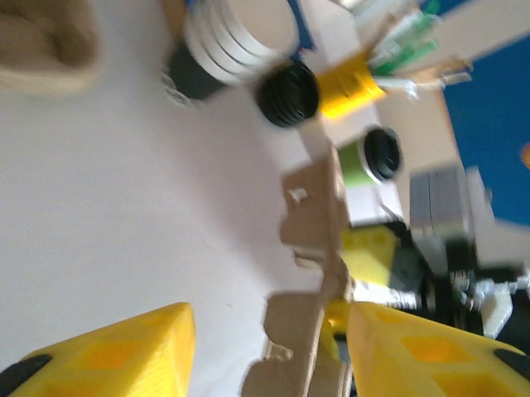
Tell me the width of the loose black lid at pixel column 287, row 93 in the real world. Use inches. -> approximately 3.9 in
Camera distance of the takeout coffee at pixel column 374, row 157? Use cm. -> approximately 47.5 cm
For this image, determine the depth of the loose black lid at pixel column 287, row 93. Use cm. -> approximately 45.8 cm
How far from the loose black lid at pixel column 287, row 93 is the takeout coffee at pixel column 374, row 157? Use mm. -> approximately 156 mm
